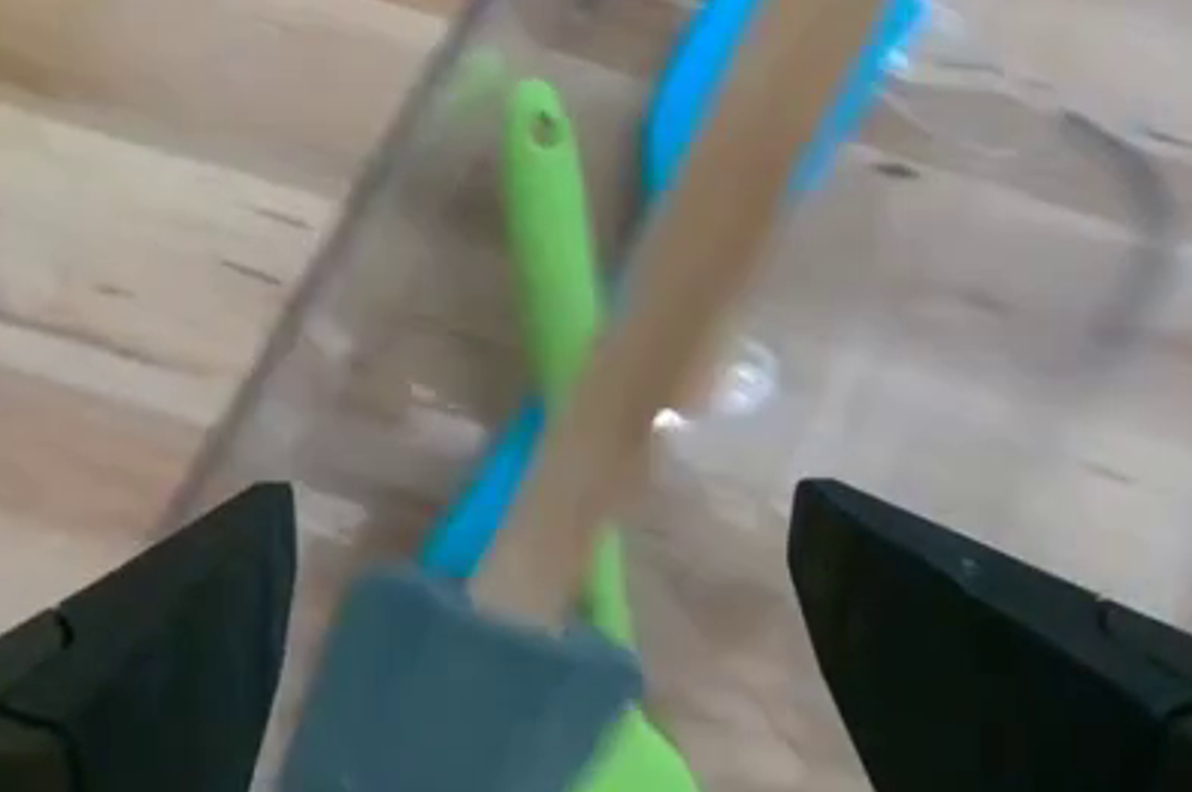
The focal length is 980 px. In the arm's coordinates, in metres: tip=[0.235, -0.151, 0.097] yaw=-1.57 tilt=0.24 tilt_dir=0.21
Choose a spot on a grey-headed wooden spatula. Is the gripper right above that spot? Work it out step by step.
Grey-headed wooden spatula: pixel (464, 714)
Going straight down, the gripper lands at: (541, 385)
Error right in the image ≈ -0.015 m
Error up in the image ≈ -0.063 m
Image right, in the arm's axes = (cos(yaw), sin(yaw)) = (cos(-1.57), sin(-1.57)) = (0.001, -1.000)
Image up, in the arm's axes = (-sin(yaw), cos(yaw)) = (1.000, 0.001)
Move = error right * image right + error up * image up = -0.015 * (0.001, -1.000) + (-0.063) * (1.000, 0.001) = (-0.063, 0.015) m
Target = tip + move = (0.235, -0.151) + (-0.063, 0.015) = (0.172, -0.136) m
Distance to move = sqrt((-0.063)^2 + 0.015^2) = 0.065 m
Lined up (within 0.02 m)? 0.065 >= 0.02, so no
